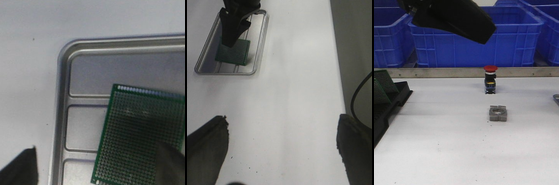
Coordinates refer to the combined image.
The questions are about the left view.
forward distance from the fingertips along the gripper's axis to the green perforated rectangular circuit board at (142,140) (cm):
6.8
tool tip to the shallow grey metal tray at (65,133) (cm):
9.2
the green perforated rectangular circuit board at (142,140) horizontal offset from tool tip (cm):
right by 3.6
